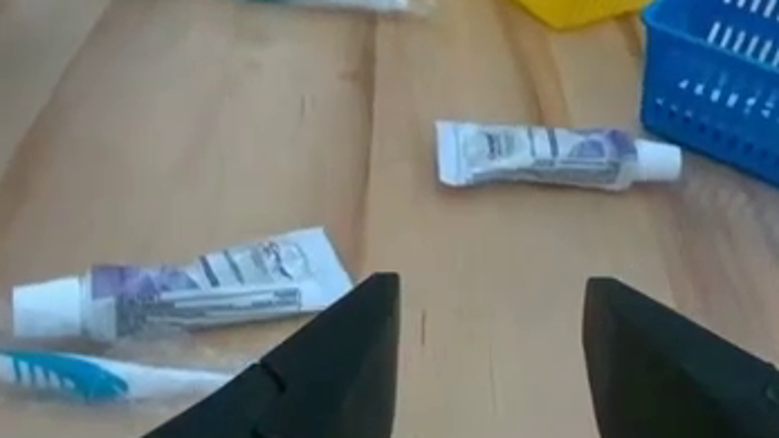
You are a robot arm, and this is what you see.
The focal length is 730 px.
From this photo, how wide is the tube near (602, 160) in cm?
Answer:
About 2.2 cm.
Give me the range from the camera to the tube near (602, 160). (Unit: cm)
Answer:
About 29.2 cm.
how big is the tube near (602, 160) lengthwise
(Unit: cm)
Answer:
About 9.9 cm.
